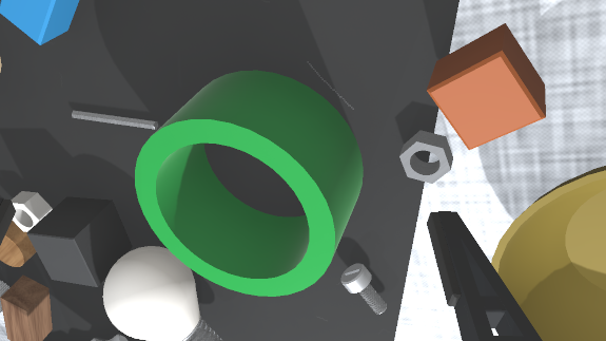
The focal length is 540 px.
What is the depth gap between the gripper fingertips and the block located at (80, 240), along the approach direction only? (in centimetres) 10.6 cm
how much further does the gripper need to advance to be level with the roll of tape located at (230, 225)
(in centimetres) 9.2 cm
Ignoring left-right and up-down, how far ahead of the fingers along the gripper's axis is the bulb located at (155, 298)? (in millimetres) 76 mm
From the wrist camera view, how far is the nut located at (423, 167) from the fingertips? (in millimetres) 131 mm
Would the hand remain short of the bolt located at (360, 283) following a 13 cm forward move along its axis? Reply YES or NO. NO
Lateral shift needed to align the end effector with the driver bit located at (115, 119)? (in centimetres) left 7.5 cm
